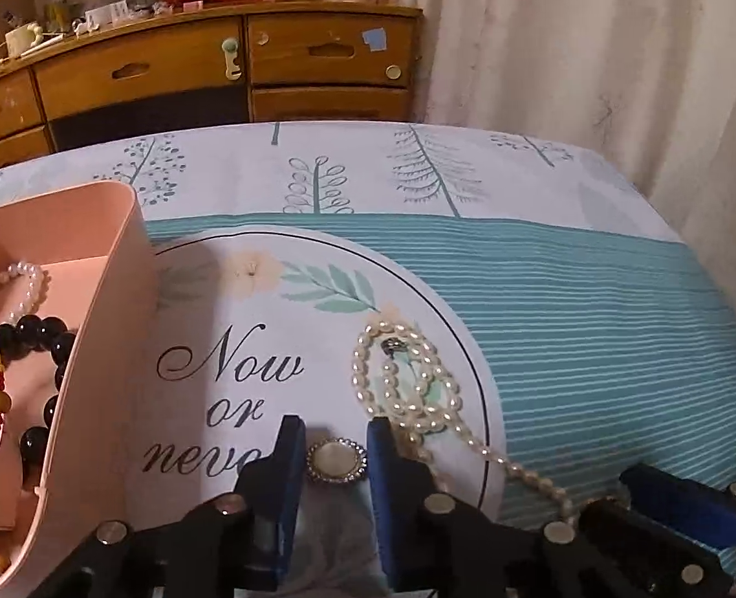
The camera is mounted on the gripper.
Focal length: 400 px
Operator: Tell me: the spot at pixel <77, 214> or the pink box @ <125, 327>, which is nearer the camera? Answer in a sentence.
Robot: The nearer to the camera, of the spot at pixel <77, 214> and the pink box @ <125, 327>, is the pink box @ <125, 327>.
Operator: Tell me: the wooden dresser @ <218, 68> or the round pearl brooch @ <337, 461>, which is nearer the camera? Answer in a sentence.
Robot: The nearer to the camera, of the wooden dresser @ <218, 68> and the round pearl brooch @ <337, 461>, is the round pearl brooch.
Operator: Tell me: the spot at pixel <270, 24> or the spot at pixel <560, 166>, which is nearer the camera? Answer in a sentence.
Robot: The nearer to the camera, of the spot at pixel <270, 24> and the spot at pixel <560, 166>, is the spot at pixel <560, 166>.
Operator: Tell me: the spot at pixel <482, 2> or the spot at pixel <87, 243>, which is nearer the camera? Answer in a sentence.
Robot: The nearer to the camera, of the spot at pixel <482, 2> and the spot at pixel <87, 243>, is the spot at pixel <87, 243>.
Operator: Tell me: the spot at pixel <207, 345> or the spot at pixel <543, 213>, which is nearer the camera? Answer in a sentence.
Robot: The nearer to the camera, of the spot at pixel <207, 345> and the spot at pixel <543, 213>, is the spot at pixel <207, 345>.
